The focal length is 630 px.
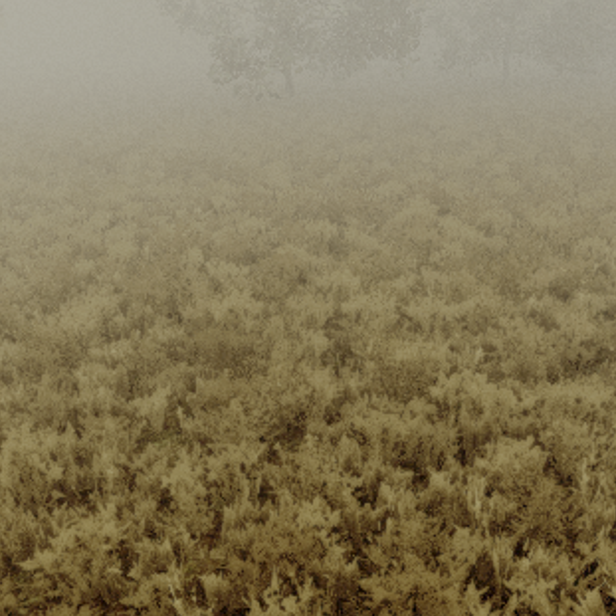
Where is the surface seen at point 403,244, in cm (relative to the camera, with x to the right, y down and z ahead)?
(148, -94, 1000)

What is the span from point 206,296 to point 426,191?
21.9ft

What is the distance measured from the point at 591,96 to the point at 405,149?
17185 mm

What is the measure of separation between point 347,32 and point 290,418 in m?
28.5

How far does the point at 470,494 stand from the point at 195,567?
80.6 inches

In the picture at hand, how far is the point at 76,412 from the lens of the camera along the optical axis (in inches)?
237

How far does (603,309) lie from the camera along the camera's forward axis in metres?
7.97

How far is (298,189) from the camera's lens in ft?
40.9

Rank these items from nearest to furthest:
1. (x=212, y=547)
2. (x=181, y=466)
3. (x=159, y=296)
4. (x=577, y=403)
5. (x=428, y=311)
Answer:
1. (x=212, y=547)
2. (x=181, y=466)
3. (x=577, y=403)
4. (x=428, y=311)
5. (x=159, y=296)

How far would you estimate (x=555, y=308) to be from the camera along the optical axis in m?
7.74

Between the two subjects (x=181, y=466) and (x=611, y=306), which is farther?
(x=611, y=306)

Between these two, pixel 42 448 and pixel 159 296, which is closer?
pixel 42 448

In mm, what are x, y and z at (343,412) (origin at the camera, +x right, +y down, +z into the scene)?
(324, 973, 5690)

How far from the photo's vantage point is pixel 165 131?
21888 mm

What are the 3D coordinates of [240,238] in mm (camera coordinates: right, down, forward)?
(-1116, -1103, 10681)

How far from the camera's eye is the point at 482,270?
336 inches

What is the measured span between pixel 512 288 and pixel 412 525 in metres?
5.12

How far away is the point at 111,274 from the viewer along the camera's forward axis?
9.17 m

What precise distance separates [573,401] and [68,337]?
5.40 m

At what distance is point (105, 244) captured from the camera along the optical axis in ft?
34.6

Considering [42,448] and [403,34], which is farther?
[403,34]

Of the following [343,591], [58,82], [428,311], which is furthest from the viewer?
[58,82]
